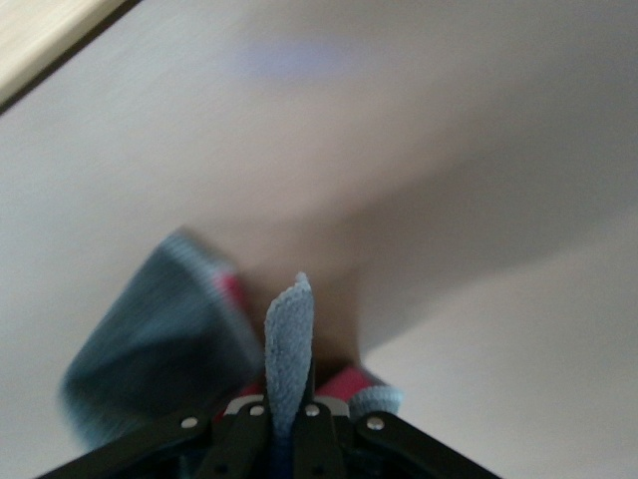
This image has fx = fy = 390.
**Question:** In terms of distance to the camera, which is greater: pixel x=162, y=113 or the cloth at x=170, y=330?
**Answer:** The cloth at x=170, y=330.

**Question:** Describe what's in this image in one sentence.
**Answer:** A black gripper is holding a bunched-up blue-grey cloth with reddish-pink patches over a pale surface, with a shadow falling across it.

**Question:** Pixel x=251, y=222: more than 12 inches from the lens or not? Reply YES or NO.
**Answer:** NO.

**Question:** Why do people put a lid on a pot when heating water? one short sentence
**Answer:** A lid keeps the heat in so the water boils faster.

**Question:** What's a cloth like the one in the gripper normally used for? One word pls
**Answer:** Cleaning

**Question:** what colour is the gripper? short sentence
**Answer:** The gripper is black.

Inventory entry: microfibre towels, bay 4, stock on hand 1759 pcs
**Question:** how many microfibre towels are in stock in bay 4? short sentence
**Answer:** There are 1759 pcs in stock in bay 4.

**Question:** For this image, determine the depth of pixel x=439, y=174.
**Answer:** 6.9 inches.

